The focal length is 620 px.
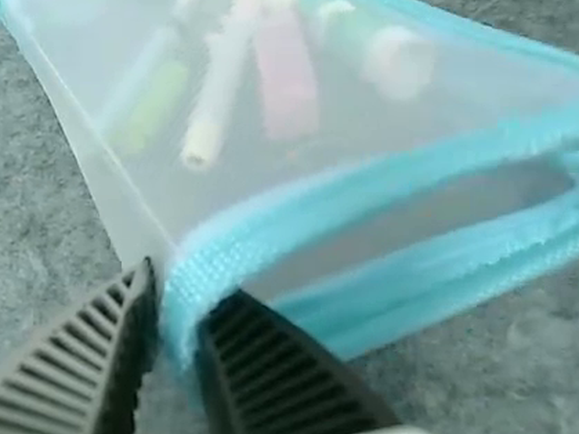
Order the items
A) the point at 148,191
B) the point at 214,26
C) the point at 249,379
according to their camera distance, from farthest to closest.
the point at 214,26, the point at 148,191, the point at 249,379

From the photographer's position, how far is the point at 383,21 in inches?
8.87

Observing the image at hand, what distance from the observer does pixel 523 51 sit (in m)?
0.214

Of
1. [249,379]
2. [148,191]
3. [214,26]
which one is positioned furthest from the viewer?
[214,26]

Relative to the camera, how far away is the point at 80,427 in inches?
3.29

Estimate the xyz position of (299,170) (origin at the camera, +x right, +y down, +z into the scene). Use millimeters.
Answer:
(3, -14, 189)

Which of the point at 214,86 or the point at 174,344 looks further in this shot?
the point at 214,86

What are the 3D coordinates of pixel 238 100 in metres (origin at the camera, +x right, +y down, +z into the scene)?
(-0.017, -0.038, 0.202)

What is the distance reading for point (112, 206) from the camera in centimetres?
19.0

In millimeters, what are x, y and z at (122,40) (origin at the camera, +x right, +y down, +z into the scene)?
(-60, -63, 216)

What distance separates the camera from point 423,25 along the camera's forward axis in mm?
224

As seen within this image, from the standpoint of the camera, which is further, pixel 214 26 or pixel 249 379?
pixel 214 26

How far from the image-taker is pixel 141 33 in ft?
0.716

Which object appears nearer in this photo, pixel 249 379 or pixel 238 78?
pixel 249 379

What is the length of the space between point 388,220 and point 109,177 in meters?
0.085

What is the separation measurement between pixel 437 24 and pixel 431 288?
108 millimetres

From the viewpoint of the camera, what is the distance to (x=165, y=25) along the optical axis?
0.724 feet

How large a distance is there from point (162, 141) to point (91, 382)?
110 millimetres

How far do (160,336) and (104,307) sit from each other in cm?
1.3

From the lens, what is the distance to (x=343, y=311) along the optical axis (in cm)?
15.7

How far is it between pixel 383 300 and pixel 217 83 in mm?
93

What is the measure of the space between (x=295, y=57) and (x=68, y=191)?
0.297ft

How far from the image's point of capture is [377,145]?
0.198 m
